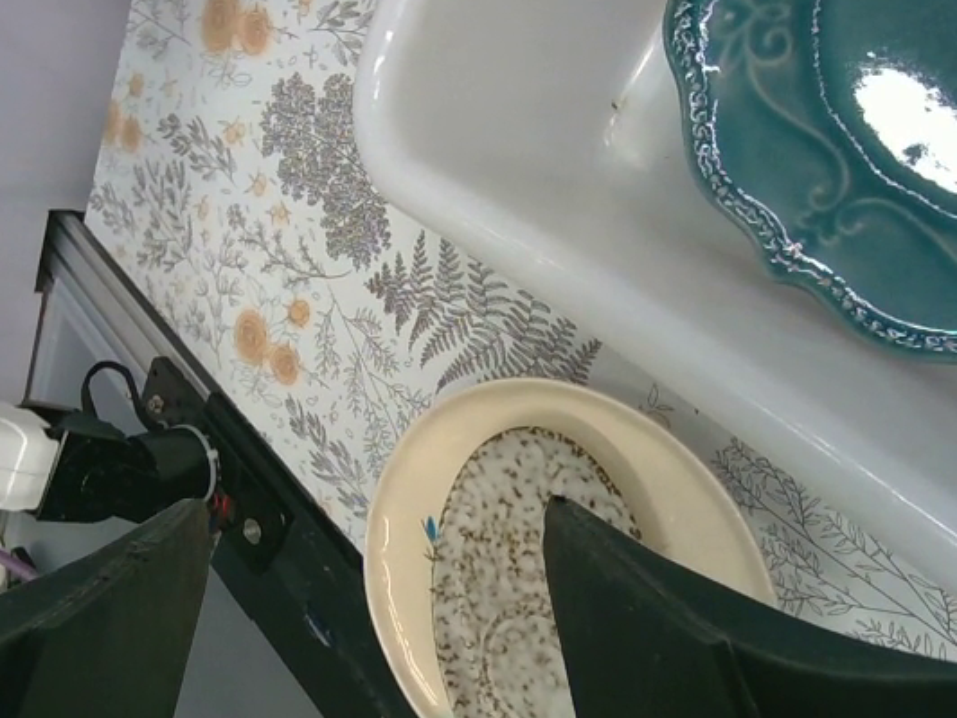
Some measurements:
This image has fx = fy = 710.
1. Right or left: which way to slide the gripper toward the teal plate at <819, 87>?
Right
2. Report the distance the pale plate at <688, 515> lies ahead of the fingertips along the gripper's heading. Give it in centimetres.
6.7 cm
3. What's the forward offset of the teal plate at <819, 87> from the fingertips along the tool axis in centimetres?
12.2 cm
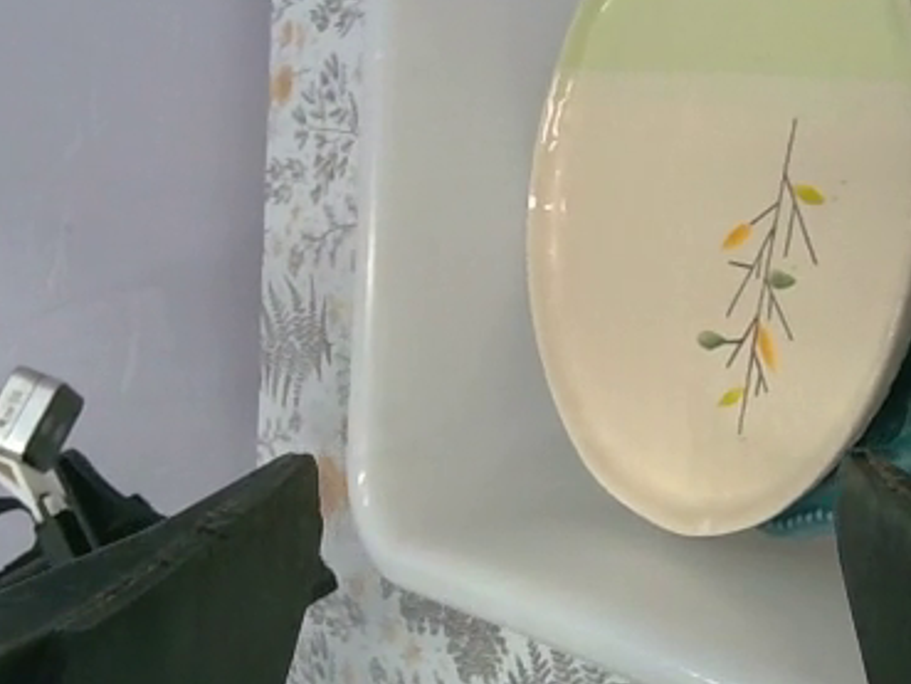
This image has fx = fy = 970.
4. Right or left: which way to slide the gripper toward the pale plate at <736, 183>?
Right
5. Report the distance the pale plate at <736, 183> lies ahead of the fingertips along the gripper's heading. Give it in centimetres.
14.5 cm
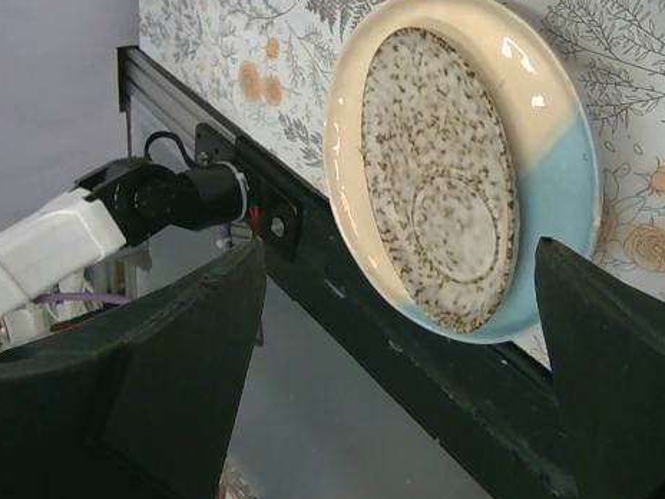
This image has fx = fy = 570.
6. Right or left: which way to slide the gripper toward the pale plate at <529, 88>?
Right
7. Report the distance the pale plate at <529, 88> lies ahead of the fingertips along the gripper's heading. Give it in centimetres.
13.3 cm
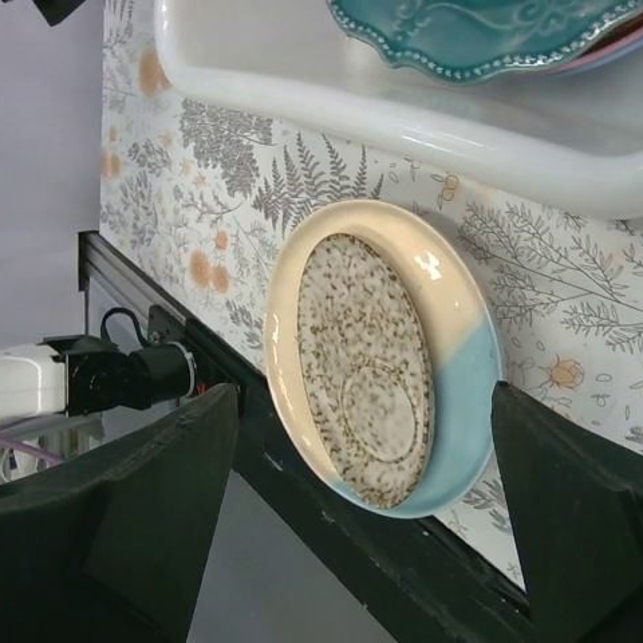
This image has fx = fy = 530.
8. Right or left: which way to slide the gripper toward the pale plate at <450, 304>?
Right
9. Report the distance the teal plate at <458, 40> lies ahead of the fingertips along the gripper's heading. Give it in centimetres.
16.6 cm
